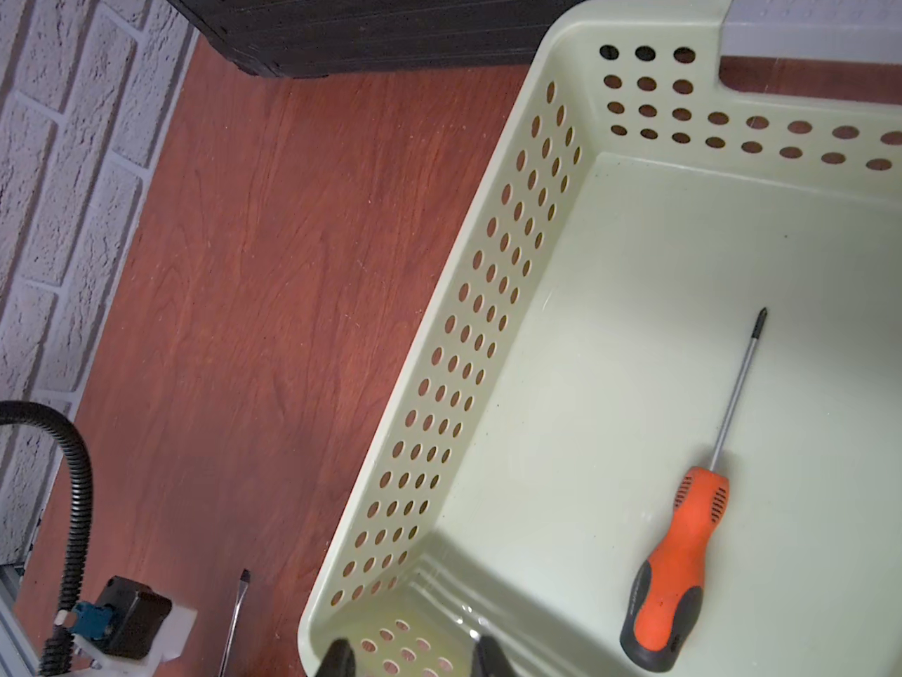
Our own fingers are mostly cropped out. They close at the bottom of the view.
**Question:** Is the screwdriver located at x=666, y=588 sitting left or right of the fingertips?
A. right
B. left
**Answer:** A

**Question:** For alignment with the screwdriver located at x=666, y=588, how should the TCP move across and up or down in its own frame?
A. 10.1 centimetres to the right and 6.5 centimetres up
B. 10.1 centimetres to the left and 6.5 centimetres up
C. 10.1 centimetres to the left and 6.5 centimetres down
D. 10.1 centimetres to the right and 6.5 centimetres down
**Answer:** D

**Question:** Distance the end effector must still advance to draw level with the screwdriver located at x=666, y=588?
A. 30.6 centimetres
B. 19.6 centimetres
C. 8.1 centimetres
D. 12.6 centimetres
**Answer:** C

